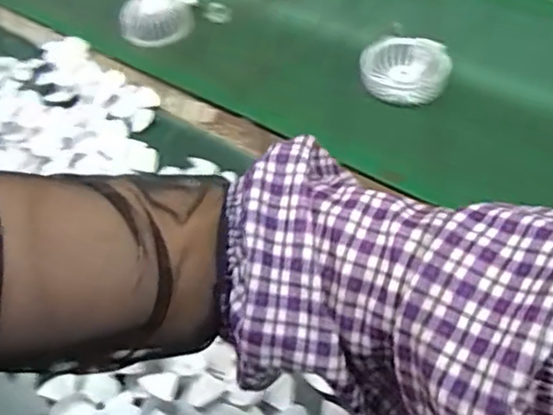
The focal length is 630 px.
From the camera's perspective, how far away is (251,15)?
33.11 inches

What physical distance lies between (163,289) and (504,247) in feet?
0.441

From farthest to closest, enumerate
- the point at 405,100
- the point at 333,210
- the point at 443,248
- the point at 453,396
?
1. the point at 405,100
2. the point at 333,210
3. the point at 443,248
4. the point at 453,396

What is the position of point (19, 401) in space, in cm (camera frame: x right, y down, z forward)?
(-20.7, 15.6, 51.1)

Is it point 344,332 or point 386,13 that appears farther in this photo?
point 386,13

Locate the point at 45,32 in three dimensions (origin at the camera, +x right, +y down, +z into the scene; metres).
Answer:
(-0.325, -0.246, 0.866)

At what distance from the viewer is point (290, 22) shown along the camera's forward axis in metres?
0.826

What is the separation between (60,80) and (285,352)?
601 millimetres

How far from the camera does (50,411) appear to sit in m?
0.479

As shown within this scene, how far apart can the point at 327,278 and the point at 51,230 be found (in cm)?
11.2

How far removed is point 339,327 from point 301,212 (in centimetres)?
4.9

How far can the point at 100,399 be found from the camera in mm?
485

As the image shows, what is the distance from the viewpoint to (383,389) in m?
0.302

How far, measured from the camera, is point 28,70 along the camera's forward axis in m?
0.777

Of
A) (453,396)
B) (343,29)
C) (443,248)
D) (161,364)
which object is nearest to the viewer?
(453,396)

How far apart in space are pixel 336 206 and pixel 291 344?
59 mm

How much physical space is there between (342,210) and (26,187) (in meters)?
0.130

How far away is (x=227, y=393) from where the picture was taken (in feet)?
1.560

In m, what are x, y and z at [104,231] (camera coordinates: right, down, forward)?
(-0.069, 0.010, 0.254)

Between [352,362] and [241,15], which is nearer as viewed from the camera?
[352,362]

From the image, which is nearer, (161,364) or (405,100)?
(161,364)

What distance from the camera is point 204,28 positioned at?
0.850 m

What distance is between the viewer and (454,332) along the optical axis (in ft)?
0.726
